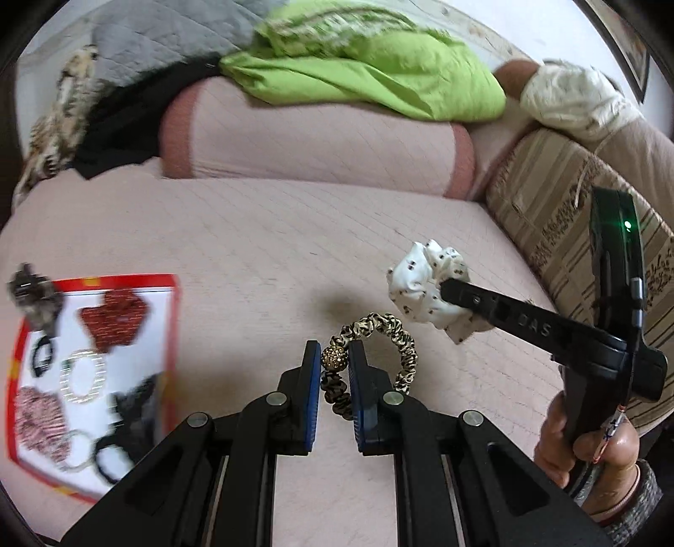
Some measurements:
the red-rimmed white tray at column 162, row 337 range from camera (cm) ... 23.7
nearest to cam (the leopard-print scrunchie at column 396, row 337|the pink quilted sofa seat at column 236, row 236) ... leopard-print scrunchie
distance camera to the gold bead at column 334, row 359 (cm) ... 11.9
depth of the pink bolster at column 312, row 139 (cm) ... 48.8
